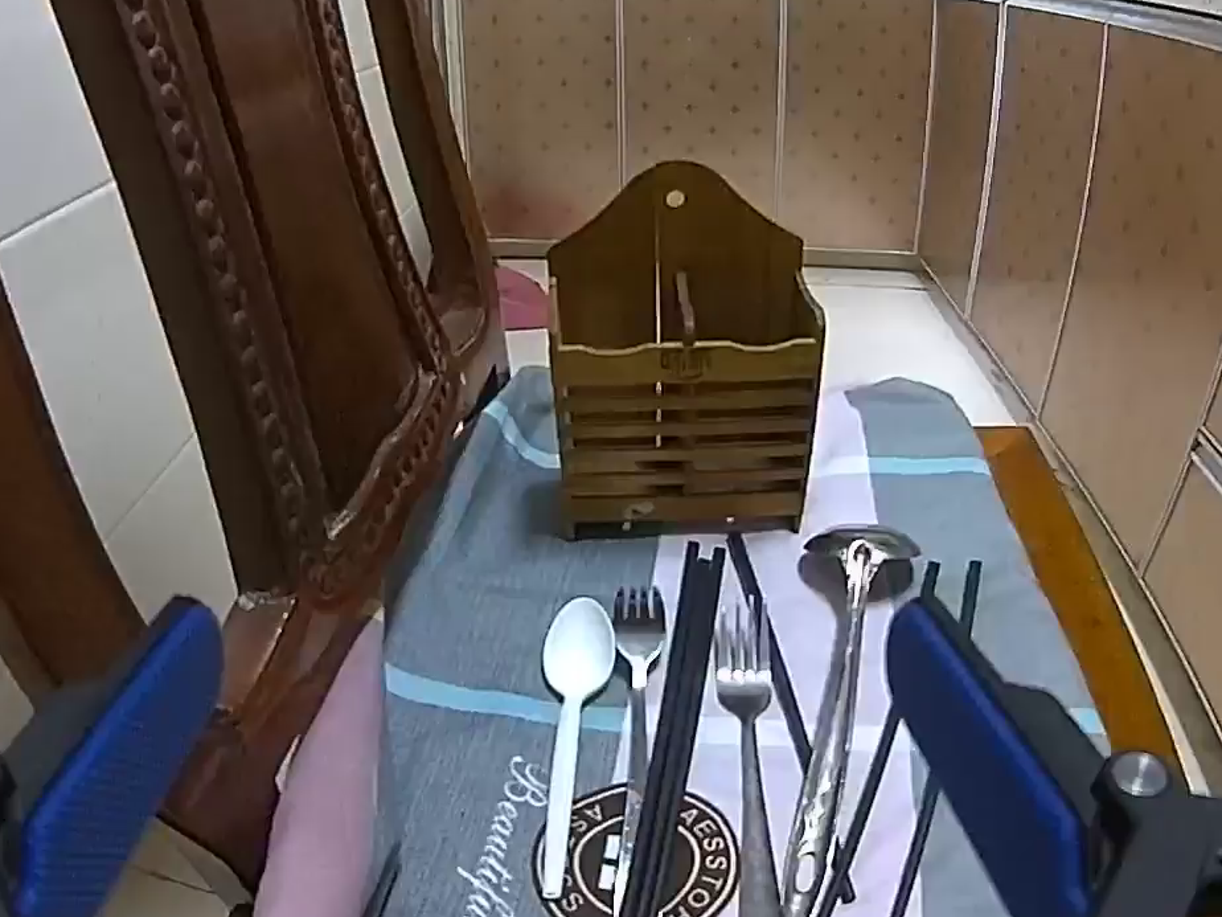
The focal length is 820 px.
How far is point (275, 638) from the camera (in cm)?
27.6
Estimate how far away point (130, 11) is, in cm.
22.8
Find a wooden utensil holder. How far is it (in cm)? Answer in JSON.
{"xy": [684, 389], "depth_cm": 41.8}
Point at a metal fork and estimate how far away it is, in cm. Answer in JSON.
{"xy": [638, 680], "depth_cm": 36.9}
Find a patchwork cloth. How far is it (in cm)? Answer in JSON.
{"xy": [472, 799], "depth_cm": 31.1}
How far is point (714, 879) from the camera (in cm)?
26.7
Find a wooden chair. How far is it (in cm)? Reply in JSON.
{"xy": [234, 85], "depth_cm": 28.8}
